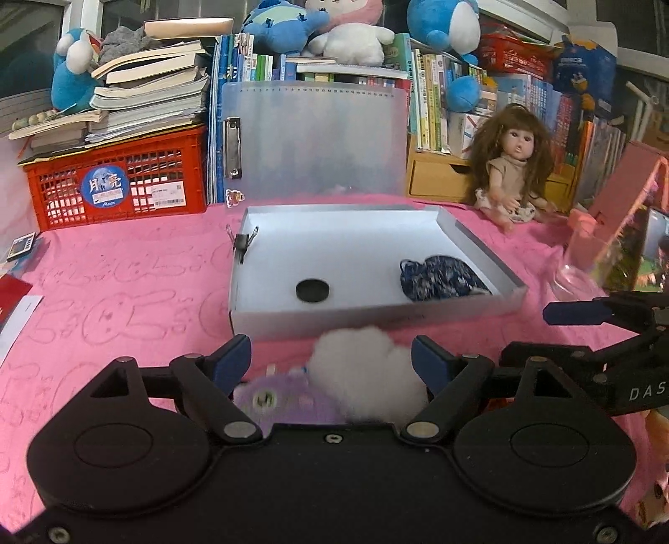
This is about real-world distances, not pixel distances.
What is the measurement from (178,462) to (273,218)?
40.2cm

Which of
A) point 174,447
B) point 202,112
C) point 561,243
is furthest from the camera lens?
point 561,243

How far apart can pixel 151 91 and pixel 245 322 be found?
395mm

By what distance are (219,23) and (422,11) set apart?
39.5cm

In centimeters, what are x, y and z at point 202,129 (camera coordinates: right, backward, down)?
(-20.6, -43.2, -21.4)

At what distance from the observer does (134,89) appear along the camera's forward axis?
0.35 m

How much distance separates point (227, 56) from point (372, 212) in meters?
0.34

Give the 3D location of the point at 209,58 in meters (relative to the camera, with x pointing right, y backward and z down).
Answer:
(-0.202, -0.401, -0.336)

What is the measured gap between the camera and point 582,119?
56.1cm

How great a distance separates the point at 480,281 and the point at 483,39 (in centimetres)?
63.2

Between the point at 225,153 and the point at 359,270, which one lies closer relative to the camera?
the point at 359,270

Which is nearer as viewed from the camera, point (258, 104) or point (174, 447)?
point (174, 447)

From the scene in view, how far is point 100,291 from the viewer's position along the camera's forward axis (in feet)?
0.94

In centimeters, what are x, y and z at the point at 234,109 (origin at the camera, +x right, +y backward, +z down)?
(-15.5, -42.9, -24.3)

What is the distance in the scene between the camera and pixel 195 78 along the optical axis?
0.38 metres

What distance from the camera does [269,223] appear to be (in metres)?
0.43

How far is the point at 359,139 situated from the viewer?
1.664 ft

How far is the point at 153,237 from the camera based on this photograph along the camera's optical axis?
0.41 m

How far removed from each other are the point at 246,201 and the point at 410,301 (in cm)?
31.2

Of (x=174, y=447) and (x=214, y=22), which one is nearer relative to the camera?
(x=174, y=447)

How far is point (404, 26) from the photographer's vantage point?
0.55 metres

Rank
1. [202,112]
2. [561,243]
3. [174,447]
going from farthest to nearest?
[561,243], [202,112], [174,447]

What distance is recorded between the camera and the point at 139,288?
301mm
